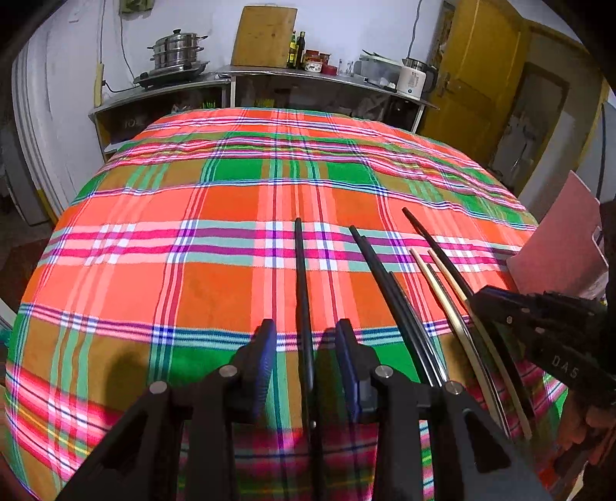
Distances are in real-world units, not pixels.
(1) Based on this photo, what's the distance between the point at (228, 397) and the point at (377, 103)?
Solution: 1658 mm.
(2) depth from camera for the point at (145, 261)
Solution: 135 mm.
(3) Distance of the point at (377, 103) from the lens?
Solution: 1215 mm.
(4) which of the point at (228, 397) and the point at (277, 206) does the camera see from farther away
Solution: The point at (277, 206).
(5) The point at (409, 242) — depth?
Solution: 186 mm.
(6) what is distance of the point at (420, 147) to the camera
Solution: 392 mm.
